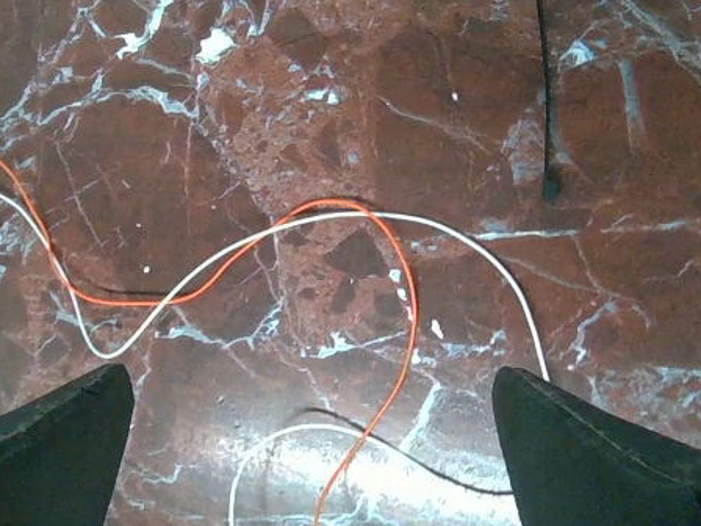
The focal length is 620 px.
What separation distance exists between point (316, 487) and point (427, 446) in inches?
2.52

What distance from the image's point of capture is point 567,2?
26.0cm

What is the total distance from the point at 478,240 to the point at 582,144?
0.188ft

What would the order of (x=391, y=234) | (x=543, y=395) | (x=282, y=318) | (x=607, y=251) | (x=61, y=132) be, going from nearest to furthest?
(x=543, y=395)
(x=607, y=251)
(x=391, y=234)
(x=282, y=318)
(x=61, y=132)

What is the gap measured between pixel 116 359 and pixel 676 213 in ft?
0.952

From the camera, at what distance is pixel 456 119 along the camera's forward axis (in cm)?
27.7

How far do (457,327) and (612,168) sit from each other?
93 millimetres

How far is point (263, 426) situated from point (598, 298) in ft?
0.572

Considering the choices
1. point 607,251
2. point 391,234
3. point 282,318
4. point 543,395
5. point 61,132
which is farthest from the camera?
point 61,132

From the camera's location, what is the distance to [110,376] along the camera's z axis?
0.435 feet

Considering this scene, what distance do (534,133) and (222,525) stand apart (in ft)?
0.840

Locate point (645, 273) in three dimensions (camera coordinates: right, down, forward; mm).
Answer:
(120, 5, 257)

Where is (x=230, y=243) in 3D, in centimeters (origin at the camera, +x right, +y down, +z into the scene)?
(-6.2, -1.0, 31.6)

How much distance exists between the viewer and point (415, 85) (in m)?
0.282

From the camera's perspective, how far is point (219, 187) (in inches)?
12.42

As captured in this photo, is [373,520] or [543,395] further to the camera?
[373,520]

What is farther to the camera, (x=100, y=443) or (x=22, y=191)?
(x=22, y=191)

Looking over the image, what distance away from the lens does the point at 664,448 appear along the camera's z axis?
0.300 ft

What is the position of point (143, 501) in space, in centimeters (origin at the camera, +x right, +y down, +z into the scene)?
(-12.2, 14.0, 34.5)

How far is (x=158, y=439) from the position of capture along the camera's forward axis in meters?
0.339

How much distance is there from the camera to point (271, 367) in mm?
313

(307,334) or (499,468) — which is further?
(307,334)

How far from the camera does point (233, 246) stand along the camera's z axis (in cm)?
29.8
